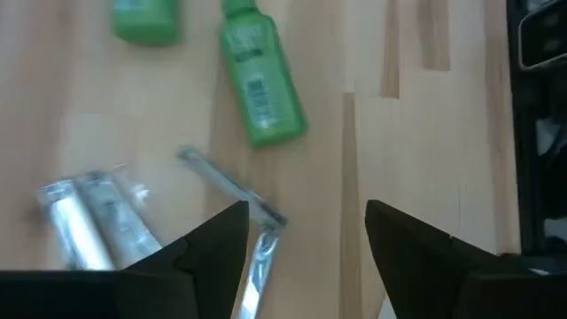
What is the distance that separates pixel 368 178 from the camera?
20.2 cm

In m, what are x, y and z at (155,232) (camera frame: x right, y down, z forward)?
(-0.080, 0.043, 0.176)

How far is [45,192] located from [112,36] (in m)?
0.105

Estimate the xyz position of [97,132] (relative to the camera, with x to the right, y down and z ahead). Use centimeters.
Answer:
(-11.7, -1.9, 17.7)

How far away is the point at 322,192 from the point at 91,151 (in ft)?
0.487

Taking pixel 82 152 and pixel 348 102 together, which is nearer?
pixel 82 152

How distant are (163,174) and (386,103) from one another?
0.533 feet

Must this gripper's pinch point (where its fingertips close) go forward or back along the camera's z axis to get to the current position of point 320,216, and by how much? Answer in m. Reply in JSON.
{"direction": "forward", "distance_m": 0.084}

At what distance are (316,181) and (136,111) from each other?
12.5cm

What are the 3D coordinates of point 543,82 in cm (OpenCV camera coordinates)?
(19.9, -6.1, 21.9)

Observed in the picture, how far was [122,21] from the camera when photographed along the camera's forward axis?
0.166m

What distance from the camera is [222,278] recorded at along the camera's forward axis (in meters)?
0.074

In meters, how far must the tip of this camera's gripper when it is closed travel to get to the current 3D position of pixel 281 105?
0.083

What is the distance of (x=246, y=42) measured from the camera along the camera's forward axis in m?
0.173

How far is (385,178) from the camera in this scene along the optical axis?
204mm

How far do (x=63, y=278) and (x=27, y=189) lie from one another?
0.182m

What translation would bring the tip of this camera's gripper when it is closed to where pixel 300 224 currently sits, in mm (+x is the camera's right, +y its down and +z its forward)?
(0, 22, 81)

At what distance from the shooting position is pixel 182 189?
0.181 m

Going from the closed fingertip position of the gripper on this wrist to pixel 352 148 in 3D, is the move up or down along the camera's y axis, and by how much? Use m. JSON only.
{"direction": "up", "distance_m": 0.029}

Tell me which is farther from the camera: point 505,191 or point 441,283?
point 505,191

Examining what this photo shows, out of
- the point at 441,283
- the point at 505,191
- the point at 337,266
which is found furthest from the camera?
the point at 505,191

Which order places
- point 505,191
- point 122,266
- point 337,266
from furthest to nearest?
point 505,191
point 337,266
point 122,266

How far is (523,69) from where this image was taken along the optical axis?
0.223m

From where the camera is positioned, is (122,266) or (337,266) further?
(337,266)

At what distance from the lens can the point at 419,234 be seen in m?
0.076

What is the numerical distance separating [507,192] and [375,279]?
12.6 cm

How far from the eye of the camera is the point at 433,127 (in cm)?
21.5
